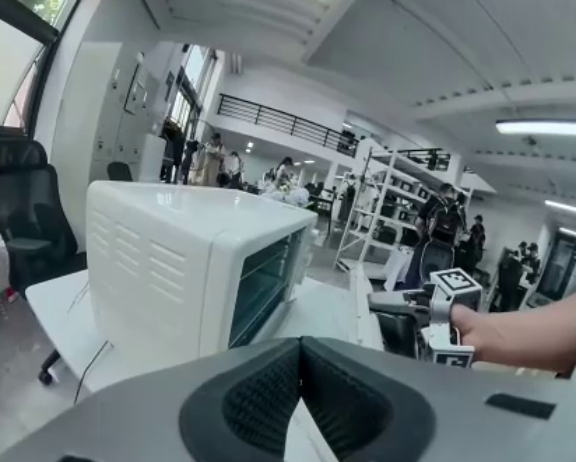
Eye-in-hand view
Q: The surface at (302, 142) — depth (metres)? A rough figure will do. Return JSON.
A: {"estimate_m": 4.87}
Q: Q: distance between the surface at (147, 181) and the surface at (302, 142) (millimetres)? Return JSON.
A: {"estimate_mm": 3651}
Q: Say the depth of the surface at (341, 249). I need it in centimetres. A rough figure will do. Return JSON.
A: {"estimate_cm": 338}
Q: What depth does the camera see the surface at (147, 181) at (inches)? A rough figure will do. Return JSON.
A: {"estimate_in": 88}
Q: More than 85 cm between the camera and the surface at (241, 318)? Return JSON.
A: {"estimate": false}
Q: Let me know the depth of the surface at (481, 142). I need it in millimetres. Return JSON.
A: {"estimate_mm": 2816}
